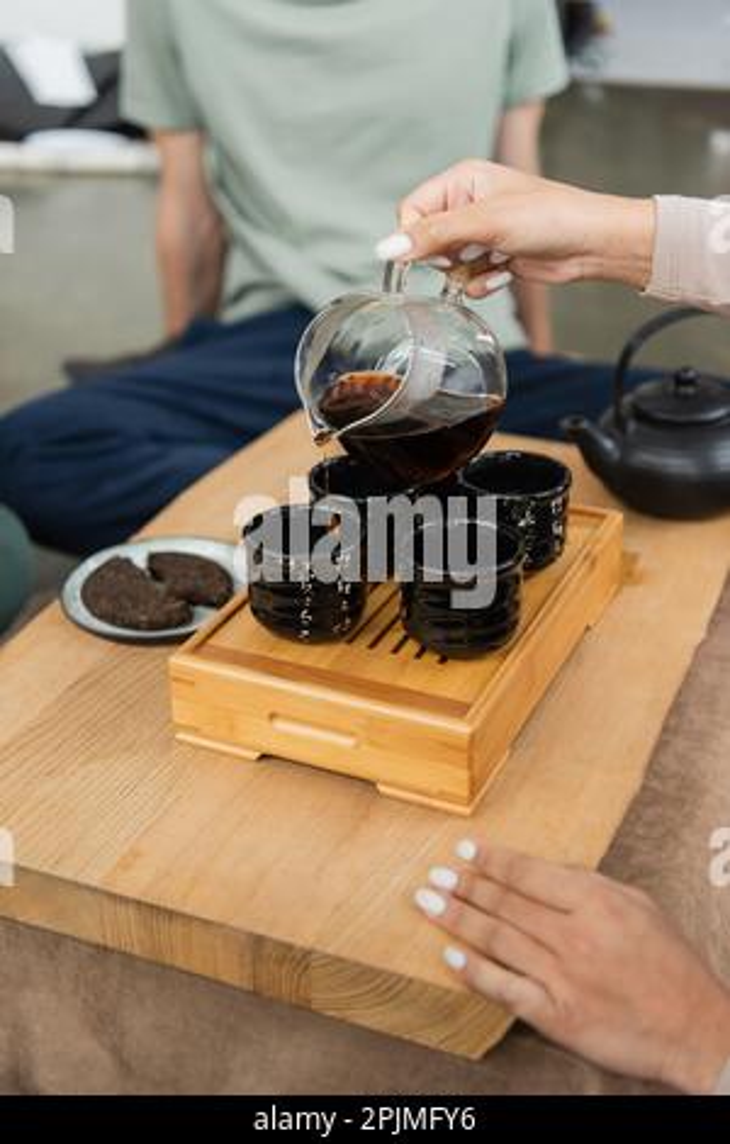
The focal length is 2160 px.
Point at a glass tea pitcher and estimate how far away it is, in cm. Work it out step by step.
Position in the image: (402, 380)
Edge pixels: (310, 327), (492, 429)
Size in pixels = sqrt((492 - 310)**2 + (429 - 327)**2) = 209 px
Real size ~ 11.9 cm
Distance = focal length * real size / size in pixels = 2160 * 11.9 / 209 = 123.0 cm
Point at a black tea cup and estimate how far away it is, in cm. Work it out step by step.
Position in the image: (463, 590)
Edge pixels: (448, 658), (478, 522)
Size in pixels = sqrt((478 - 448)**2 + (658 - 522)**2) = 139 px
Real size ~ 7.7 cm
Distance = focal length * real size / size in pixels = 2160 * 7.7 / 139 = 119.7 cm
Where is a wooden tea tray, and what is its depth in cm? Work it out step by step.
Position in the image: (395, 685)
Edge pixels: (181, 733), (614, 592)
Size in pixels = sqrt((614 - 181)**2 + (733 - 592)**2) = 455 px
Real size ~ 25.2 cm
Distance = focal length * real size / size in pixels = 2160 * 25.2 / 455 = 119.6 cm
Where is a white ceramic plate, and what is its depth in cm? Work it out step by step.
Position in the image: (139, 558)
Edge pixels: (66, 612), (234, 556)
Size in pixels = sqrt((234 - 66)**2 + (612 - 556)**2) = 177 px
Real size ~ 11.2 cm
Distance = focal length * real size / size in pixels = 2160 * 11.2 / 177 = 136.7 cm
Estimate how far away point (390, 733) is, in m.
1.165
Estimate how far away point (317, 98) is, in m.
1.896
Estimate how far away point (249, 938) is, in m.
1.095
